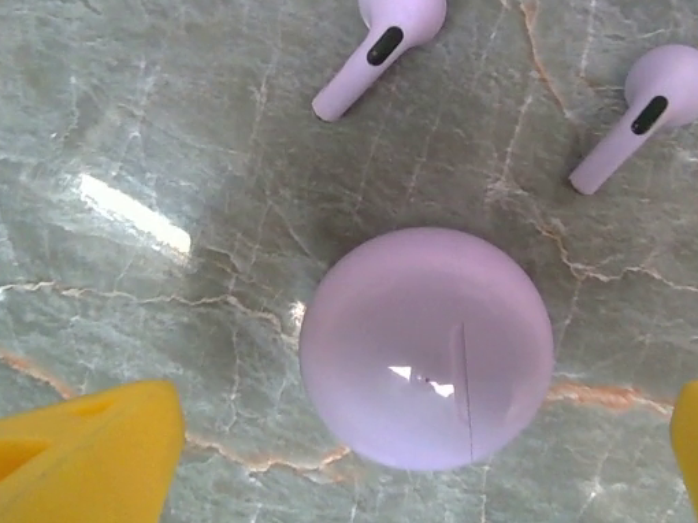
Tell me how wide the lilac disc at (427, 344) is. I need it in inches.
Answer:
1.9
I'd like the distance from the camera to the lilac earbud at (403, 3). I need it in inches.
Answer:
3.6
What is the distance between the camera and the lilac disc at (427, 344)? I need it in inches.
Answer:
3.8
